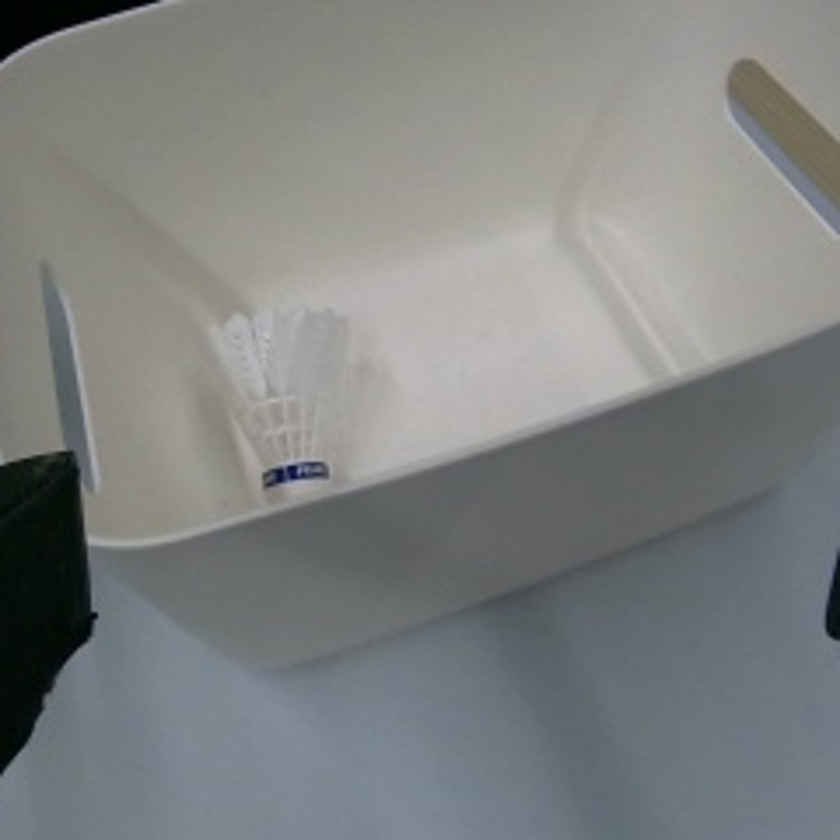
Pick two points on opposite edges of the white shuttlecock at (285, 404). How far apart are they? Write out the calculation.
Physical size ≈ 4.3 cm
Endpoints: (236, 404), (341, 404)
Size in the image = 341 - 236 = 105 px
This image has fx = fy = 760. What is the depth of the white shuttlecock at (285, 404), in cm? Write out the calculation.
Depth = focal length · physical size / size in the image = 760 · 4.3 / 105 = 31.1 cm
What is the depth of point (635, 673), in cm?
27.2
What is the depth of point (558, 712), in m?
0.266
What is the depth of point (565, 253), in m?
0.365
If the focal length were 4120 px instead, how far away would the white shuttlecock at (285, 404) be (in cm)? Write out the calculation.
Depth = focal length · physical size / size in the image = 4120 · 4.3 / 105 = 168.7 cm
